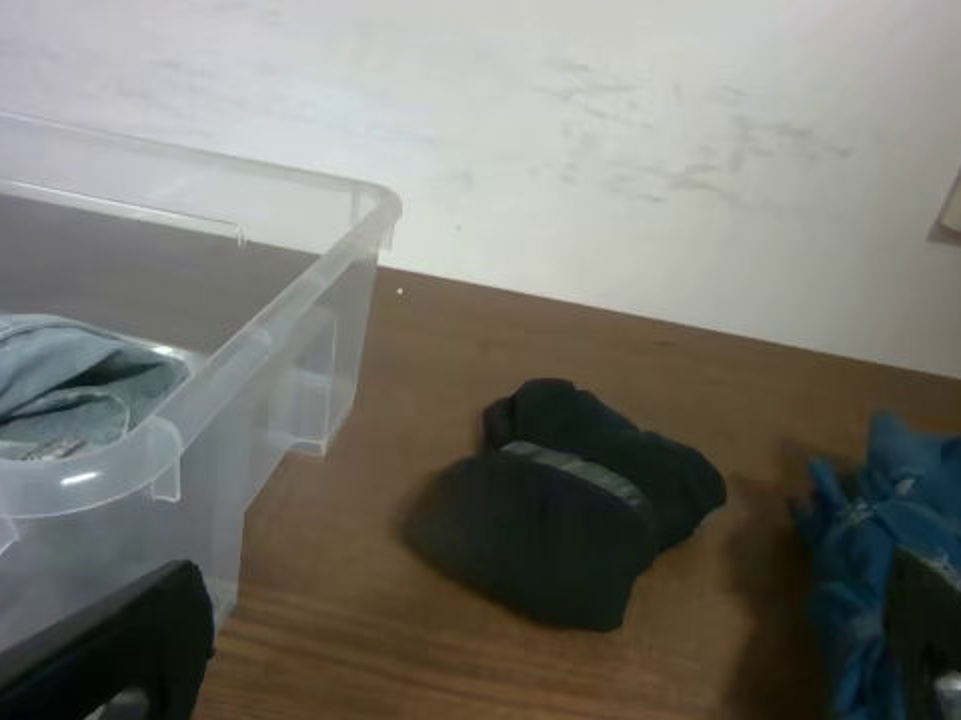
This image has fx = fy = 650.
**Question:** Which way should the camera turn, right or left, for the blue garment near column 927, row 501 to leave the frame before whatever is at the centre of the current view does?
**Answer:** left

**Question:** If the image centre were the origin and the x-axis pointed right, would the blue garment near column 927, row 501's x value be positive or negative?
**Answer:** positive

